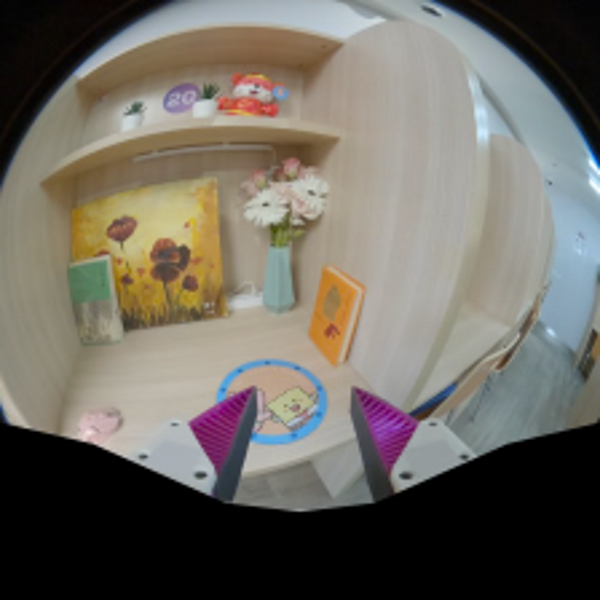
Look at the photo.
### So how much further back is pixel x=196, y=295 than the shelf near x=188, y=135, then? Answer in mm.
259

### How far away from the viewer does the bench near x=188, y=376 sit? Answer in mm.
452

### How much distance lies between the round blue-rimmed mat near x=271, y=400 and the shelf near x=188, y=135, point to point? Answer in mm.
566

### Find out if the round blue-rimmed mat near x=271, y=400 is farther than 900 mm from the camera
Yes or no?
No.

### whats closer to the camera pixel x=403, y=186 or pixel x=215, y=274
pixel x=403, y=186

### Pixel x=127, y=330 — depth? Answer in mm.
550

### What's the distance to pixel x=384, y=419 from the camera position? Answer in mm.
105

